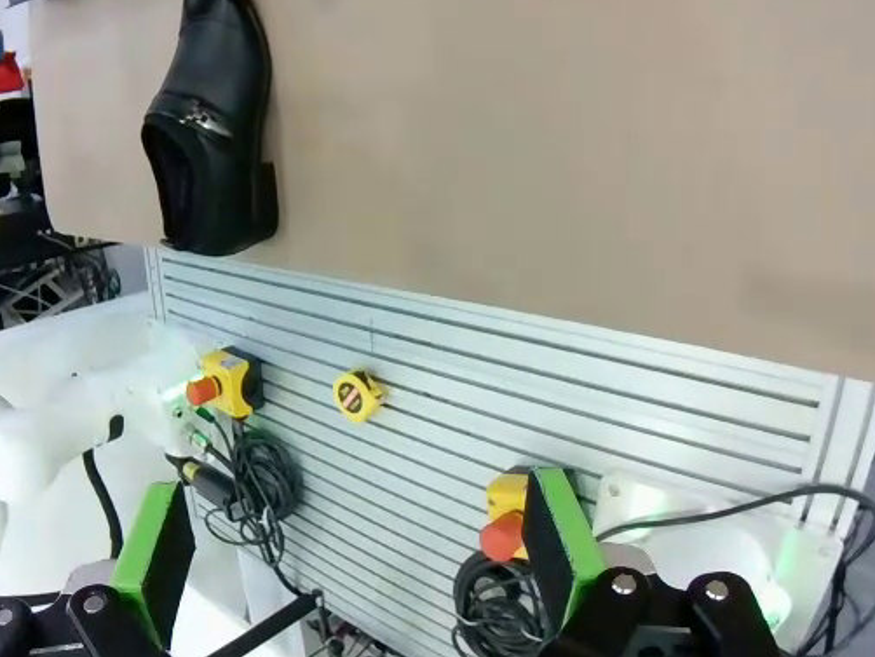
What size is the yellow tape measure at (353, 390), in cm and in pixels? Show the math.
True span ≈ 5.9 cm
Opposite edges: (340, 378), (375, 412)
Span in the image = √((375 - 340)² + (412 - 378)²) = 49 px
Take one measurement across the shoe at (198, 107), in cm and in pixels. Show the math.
True span ≈ 10.3 cm
Opposite edges: (149, 110), (268, 104)
Span in the image = √((268 - 149)² + (110 - 104)²) = 119 px
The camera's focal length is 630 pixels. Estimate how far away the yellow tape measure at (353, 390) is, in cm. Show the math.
Depth = focal length · true span / span in the image = 630 · 5.9 / 49 = 75.9 cm
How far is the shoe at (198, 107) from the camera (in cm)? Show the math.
Depth = focal length · true span / span in the image = 630 · 10.3 / 119 = 54.5 cm
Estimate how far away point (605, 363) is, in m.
0.53
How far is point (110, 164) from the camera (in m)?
0.78
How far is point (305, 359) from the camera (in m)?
0.82
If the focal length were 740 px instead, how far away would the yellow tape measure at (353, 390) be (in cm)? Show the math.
Depth = focal length · true span / span in the image = 740 · 5.9 / 49 = 89.1 cm
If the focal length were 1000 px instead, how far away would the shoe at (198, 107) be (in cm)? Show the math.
Depth = focal length · true span / span in the image = 1000 · 10.3 / 119 = 86.6 cm
